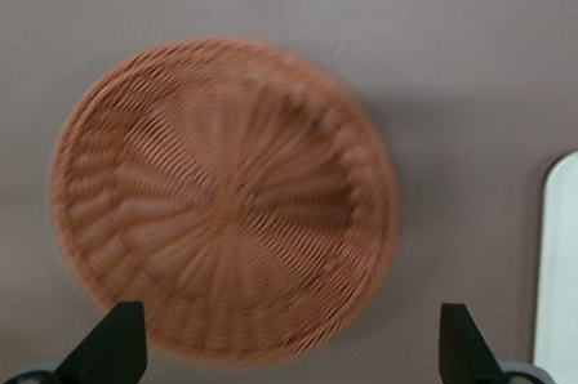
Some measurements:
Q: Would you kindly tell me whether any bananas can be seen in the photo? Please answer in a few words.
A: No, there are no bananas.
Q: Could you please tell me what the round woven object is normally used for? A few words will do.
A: Holding bread, fruit or small items
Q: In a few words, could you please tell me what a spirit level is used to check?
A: Whether a surface is level or plumb
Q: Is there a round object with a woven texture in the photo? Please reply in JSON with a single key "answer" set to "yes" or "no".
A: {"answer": "yes"}
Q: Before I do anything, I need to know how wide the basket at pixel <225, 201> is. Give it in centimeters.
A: 29cm
